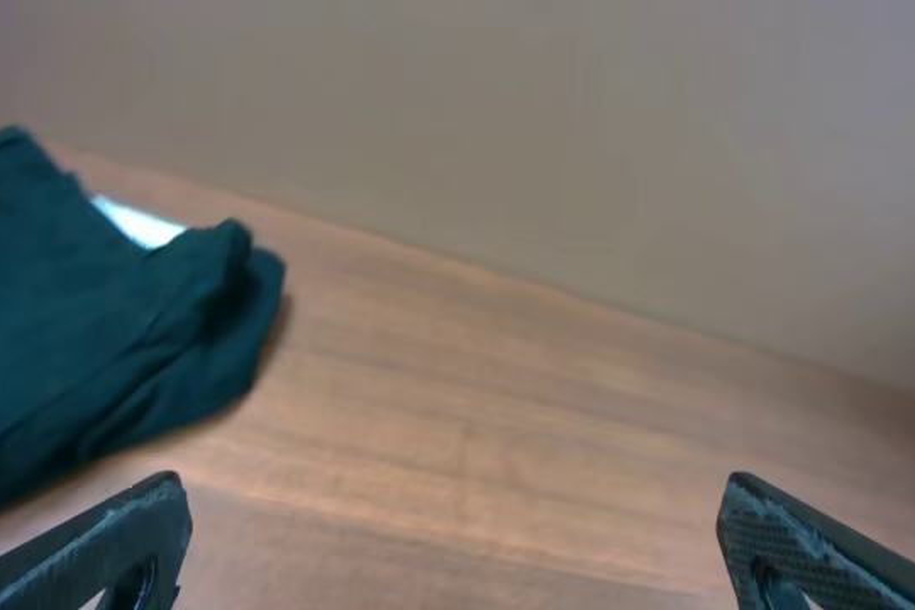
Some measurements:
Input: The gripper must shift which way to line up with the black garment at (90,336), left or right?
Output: Going by the photo, left.
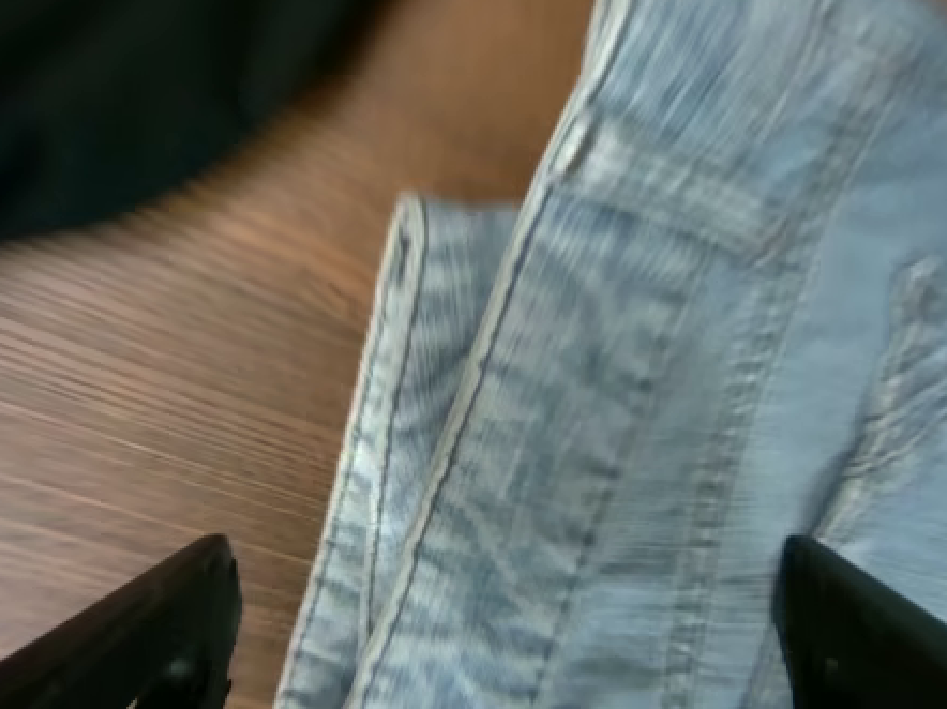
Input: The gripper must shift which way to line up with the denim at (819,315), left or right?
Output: Going by the photo, right.
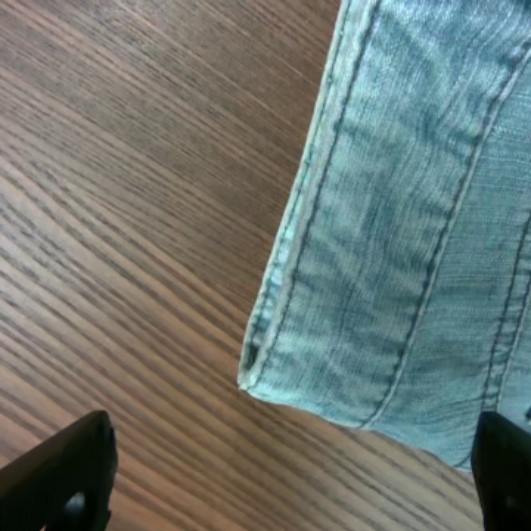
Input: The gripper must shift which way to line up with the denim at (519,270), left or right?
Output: Going by the photo, right.
